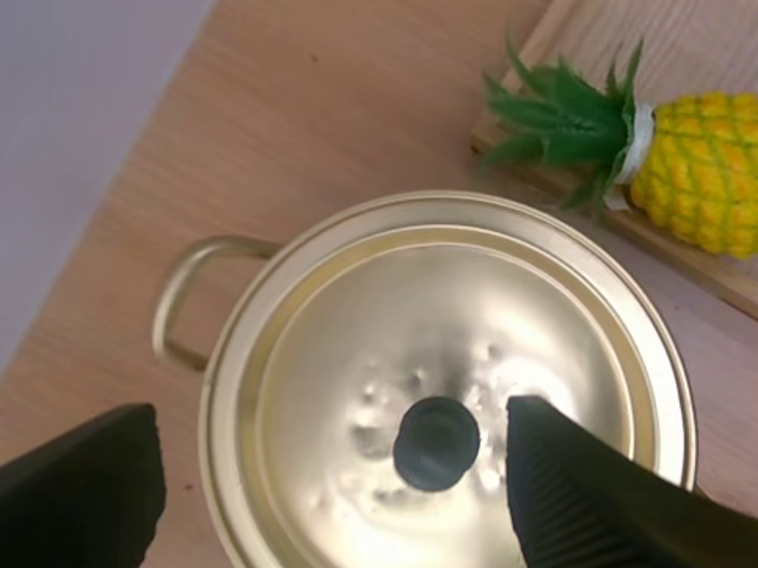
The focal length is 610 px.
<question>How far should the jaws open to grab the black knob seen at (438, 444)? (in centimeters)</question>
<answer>2.5 cm</answer>
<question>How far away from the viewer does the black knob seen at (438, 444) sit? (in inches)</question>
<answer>7.2 in</answer>
